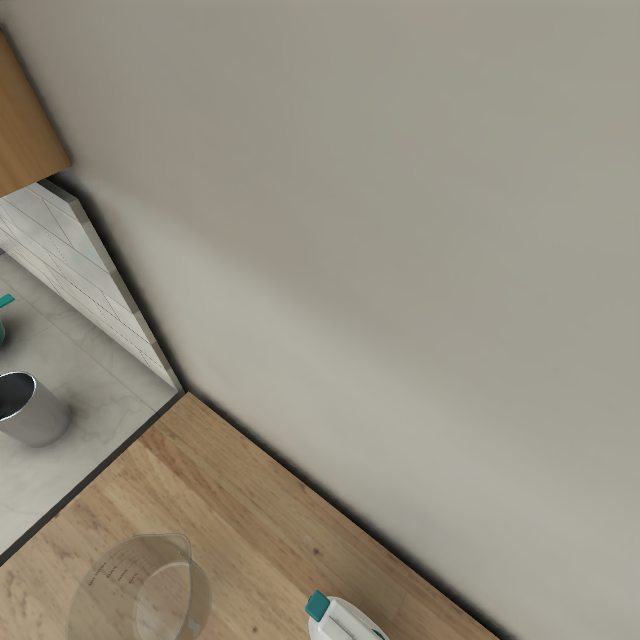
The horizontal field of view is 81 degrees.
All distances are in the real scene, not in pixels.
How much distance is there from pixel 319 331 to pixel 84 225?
11.66 inches

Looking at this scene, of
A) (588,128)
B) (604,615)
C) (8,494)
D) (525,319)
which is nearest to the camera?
(588,128)

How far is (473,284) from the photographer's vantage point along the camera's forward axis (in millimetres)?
172

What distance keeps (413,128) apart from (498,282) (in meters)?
0.073

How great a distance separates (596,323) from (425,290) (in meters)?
0.072

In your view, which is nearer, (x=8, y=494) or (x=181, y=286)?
(x=181, y=286)

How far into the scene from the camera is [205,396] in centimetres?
68.9

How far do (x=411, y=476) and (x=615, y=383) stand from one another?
0.231 meters

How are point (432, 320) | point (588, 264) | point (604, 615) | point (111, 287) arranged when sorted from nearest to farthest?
1. point (588, 264)
2. point (432, 320)
3. point (604, 615)
4. point (111, 287)

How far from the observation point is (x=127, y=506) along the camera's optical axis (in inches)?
22.08

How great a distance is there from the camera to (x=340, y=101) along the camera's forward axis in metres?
0.154

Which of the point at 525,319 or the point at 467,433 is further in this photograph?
the point at 467,433

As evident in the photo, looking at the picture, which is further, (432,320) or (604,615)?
(604,615)

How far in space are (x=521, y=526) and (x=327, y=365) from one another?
192 mm

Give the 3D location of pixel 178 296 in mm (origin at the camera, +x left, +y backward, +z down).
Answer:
(161, -428, -27)

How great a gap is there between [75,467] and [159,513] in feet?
0.556

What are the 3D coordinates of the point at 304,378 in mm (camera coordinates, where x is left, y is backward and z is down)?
(15, -359, 56)

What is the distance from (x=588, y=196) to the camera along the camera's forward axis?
0.123 meters

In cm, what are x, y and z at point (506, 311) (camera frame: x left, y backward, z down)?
(-8.4, -17.0, -0.4)

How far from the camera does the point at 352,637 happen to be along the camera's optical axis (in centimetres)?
26.6

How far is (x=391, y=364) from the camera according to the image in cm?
25.4

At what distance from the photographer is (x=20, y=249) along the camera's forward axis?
748 millimetres

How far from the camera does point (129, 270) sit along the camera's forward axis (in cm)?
47.8
